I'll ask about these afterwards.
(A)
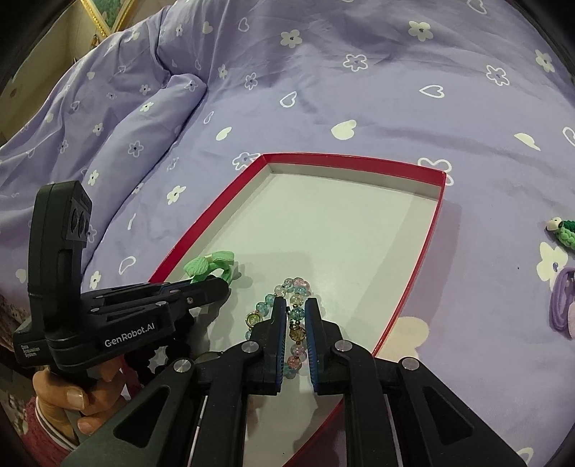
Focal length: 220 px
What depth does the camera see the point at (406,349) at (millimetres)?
105
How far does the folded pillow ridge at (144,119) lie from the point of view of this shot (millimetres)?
422
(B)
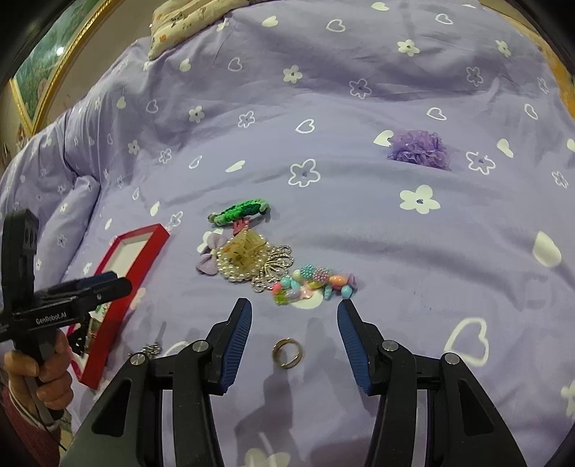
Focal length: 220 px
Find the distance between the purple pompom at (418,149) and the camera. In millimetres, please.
205
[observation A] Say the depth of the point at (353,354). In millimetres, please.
72
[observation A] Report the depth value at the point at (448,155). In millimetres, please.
166
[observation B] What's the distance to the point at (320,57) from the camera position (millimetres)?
309
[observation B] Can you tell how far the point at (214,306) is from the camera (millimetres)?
202
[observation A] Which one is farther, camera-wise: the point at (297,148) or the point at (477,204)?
point at (297,148)
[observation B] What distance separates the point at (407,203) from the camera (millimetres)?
196
